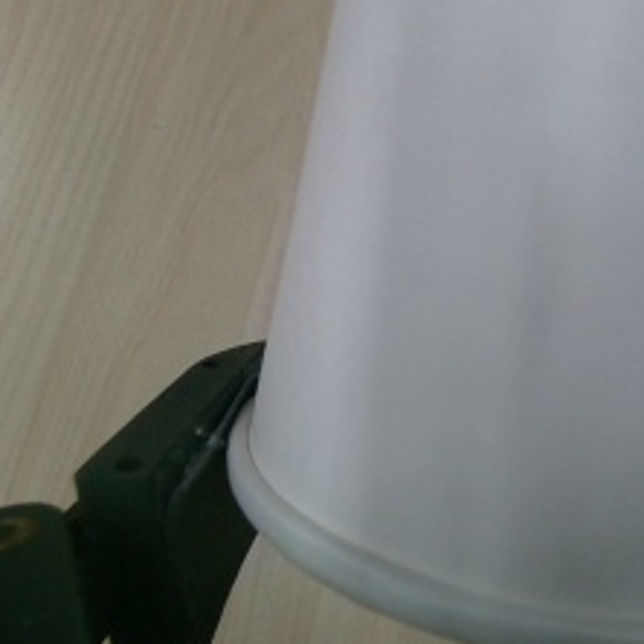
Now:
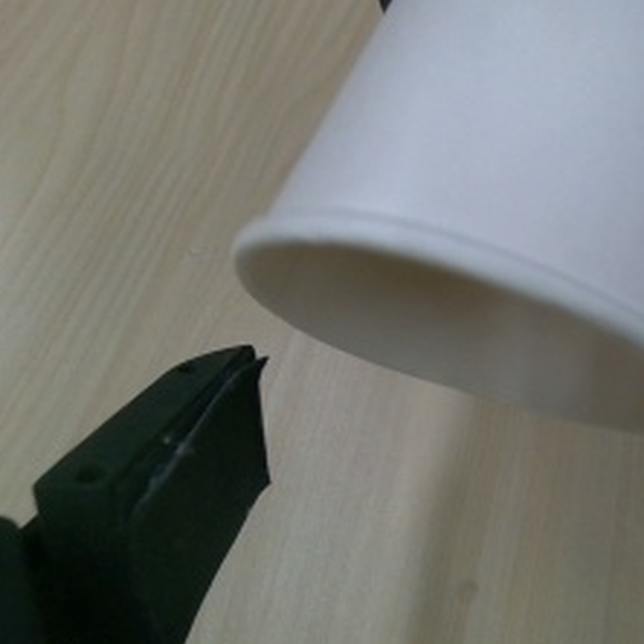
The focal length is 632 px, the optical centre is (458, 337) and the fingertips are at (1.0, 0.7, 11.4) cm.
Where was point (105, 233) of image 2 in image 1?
[61, 106]
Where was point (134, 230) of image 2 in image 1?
[93, 101]
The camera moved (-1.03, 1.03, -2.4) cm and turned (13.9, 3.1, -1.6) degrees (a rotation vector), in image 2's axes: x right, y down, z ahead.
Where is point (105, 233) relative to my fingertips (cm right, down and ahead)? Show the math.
In image 1: (61, 106)
Lens distortion: small
With the camera's turn undone = (61, 106) rotated by (-13.9, -3.1, 1.6) degrees = (41, 253)
Shift in x = 41 - 105 = -64 px
Pixels from centre = 41 - 458 = -417 px
Depth = (focal length * move right - pixels from centre * move ahead) / shift = (632 * (-1.03) - (-417) * (-2.4)) / (-64) = (-650.96 - 1000.8) / (-64) = -1651.76 / (-64) = 25.8 cm
Right of the camera = (x - centre x) * depth / focal length = (105 - 458) * 25.8 / 632 = -14.4 cm
Down from the camera = (y - centre y) * depth / focal length = (233 - 337) * 25.8 / 632 = -4.2 cm
Offset = (right, down, depth) - fingertips = (-14.4, -4.2, 25.8) - (1.0, 0.7, 11.4) = (-15.4, -4.9, 14.4) cm
Would closing now pinch that exact spot? no
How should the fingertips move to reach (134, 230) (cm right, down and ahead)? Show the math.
In image 1: (93, 101)
Lens distortion: small
With the camera's turn undone = (93, 101) rotated by (-13.9, -3.1, 1.6) degrees = (74, 249)
Shift in x = 74 - 134 = -60 px
Pixels from centre = 74 - 458 = -384 px
Depth = (focal length * move right - pixels from centre * move ahead) / shift = (632 * (-1.03) - (-384) * (-2.4)) / (-60) = (-650.96 - 921.6) / (-60) = -1572.56 / (-60) = 26.2 cm
Right of the camera = (x - centre x) * depth / focal length = (134 - 458) * 26.2 / 632 = -13.4 cm
Down from the camera = (y - centre y) * depth / focal length = (230 - 337) * 26.2 / 632 = -4.4 cm
Offset = (right, down, depth) - fingertips = (-13.4, -4.4, 26.2) - (1.0, 0.7, 11.4) = (-14.4, -5.1, 14.8) cm
Would closing now pinch that exact spot? no
